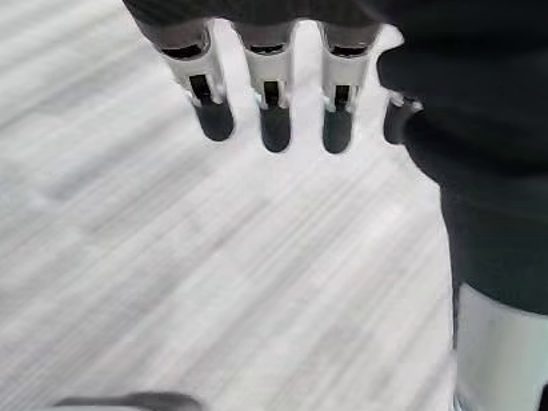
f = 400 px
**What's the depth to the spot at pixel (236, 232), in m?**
Looks like 0.616 m.

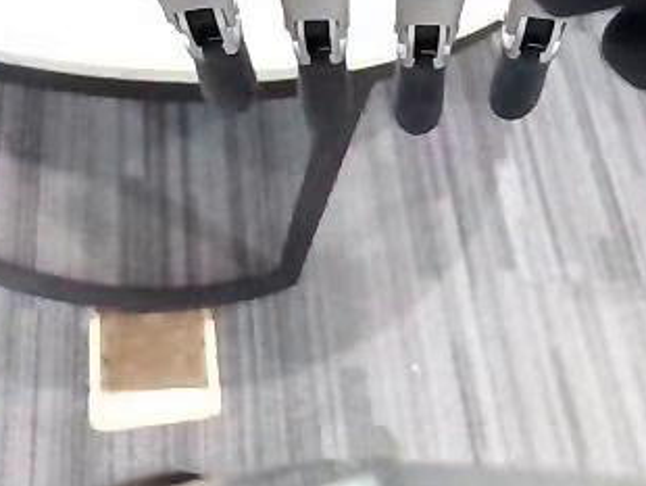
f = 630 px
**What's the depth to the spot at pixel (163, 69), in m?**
Looks like 0.337 m.

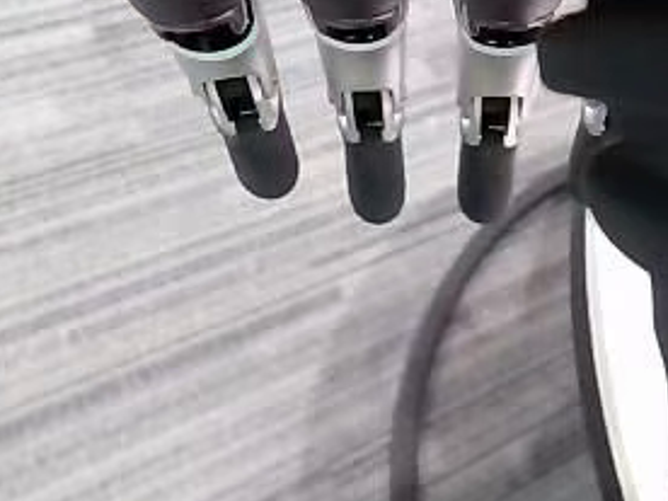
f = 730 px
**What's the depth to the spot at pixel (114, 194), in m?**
Looks like 0.642 m.

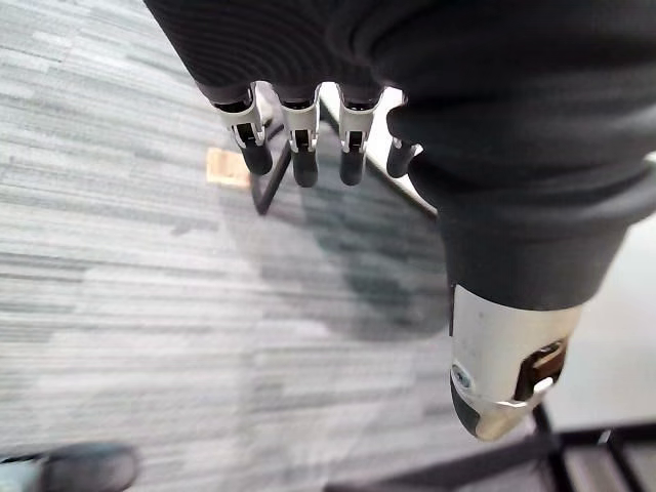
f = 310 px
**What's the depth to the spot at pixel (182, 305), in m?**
Looks like 0.572 m.

